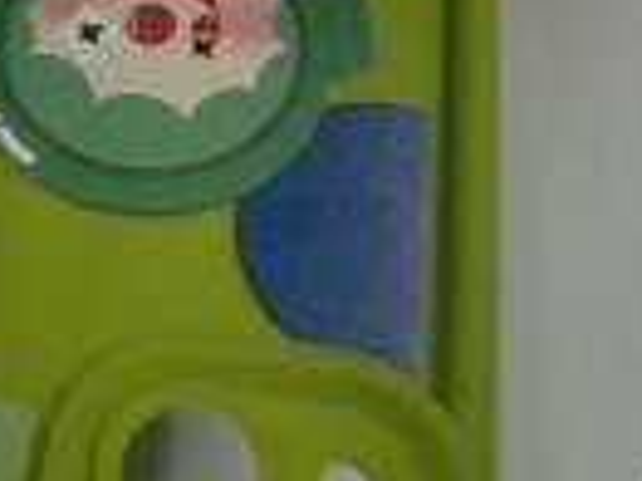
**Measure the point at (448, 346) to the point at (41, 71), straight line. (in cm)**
I'd say 4.5 centimetres.

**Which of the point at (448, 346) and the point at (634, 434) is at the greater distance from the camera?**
That's the point at (634, 434).

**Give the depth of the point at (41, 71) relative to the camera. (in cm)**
9.9 centimetres.

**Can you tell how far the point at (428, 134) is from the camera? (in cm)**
Maybe 10.3 centimetres.

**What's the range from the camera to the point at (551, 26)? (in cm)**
Maybe 23.4 centimetres.

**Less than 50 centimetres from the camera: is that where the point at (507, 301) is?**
Yes

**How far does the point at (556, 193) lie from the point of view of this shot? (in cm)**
Depth: 21.9 centimetres.

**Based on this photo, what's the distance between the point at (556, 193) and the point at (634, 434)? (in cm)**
They're about 4.6 centimetres apart.

